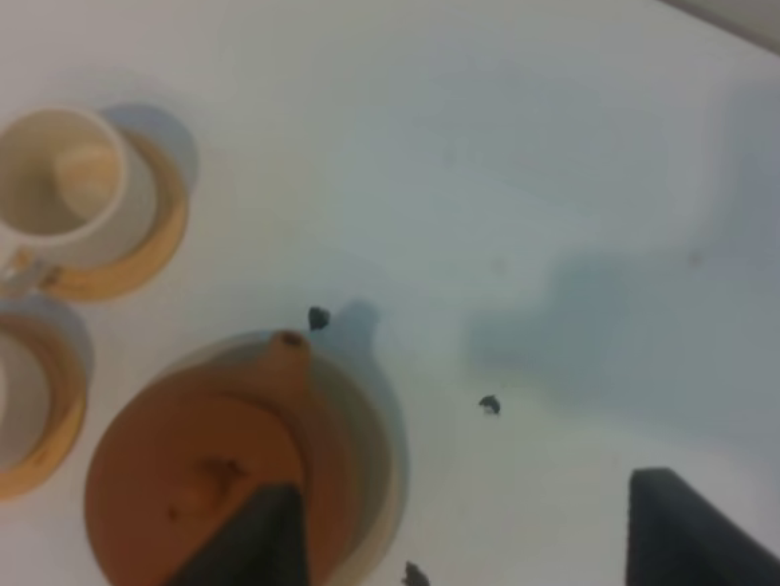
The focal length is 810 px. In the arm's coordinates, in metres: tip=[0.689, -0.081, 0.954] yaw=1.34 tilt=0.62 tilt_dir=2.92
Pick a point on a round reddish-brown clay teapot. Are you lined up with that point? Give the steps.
Round reddish-brown clay teapot: at (216, 432)
Where the gripper would land if lowered straight down: (421, 496)
Offset right in the image ≈ -0.063 m
Offset up in the image ≈ 0.020 m
Image right, in the arm's axes = (cos(yaw), sin(yaw)) = (cos(1.34), sin(1.34)) = (0.229, 0.973)
Image up, in the arm's axes = (-sin(yaw), cos(yaw)) = (-0.973, 0.229)
Move = offset right × image right + offset up × image up = -0.063 × (0.229, 0.973) + 0.020 × (-0.973, 0.229) = (-0.034, -0.057) m
Goal = tip + move = (0.689, -0.081) + (-0.034, -0.057) = (0.655, -0.138) m
Distance to move = √((-0.034)² + (-0.057)²) = 0.066 m
Lined up (within 0.02 m)? 0.066 ≥ 0.02, so no
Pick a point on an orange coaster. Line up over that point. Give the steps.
Orange coaster: at (60, 362)
Where the gripper would land if lowered straight down: (421, 496)
Offset right in the image ≈ -0.139 m
Offset up in the image ≈ 0.050 m
Image right, in the arm's axes = (cos(yaw), sin(yaw)) = (cos(1.34), sin(1.34)) = (0.229, 0.973)
Image up, in the arm's axes = (-sin(yaw), cos(yaw)) = (-0.973, 0.229)
Move = offset right × image right + offset up × image up = -0.139 × (0.229, 0.973) + 0.050 × (-0.973, 0.229) = (-0.080, -0.124) m
Goal = tip + move = (0.689, -0.081) + (-0.080, -0.124) = (0.609, -0.205) m
Distance to move = √((-0.080)² + (-0.124)²) = 0.148 m
Lined up before the move (within 0.02 m)? 0.148 ≥ 0.02, so no
